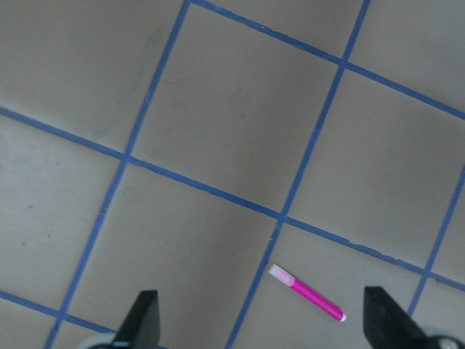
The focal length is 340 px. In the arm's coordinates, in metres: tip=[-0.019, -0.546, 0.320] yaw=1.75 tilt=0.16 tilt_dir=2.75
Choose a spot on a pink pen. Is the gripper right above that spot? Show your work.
Pink pen: pixel (277, 272)
Going straight down, the gripper lands at: (224, 219)
Offset right in the image ≈ 0.073 m
Offset up in the image ≈ -0.078 m
Image right, in the arm's axes = (cos(yaw), sin(yaw)) = (cos(1.75), sin(1.75)) = (-0.178, 0.984)
Image up, in the arm's axes = (-sin(yaw), cos(yaw)) = (-0.984, -0.178)
Move = offset right * image right + offset up * image up = 0.073 * (-0.178, 0.984) + (-0.078) * (-0.984, -0.178) = (0.064, 0.086) m
Goal = tip + move = (-0.019, -0.546) + (0.064, 0.086) = (0.045, -0.460) m
Length of the move = sqrt(0.064^2 + 0.086^2) = 0.107 m
Lined up (within 0.02 m)? 0.107 >= 0.02, so no
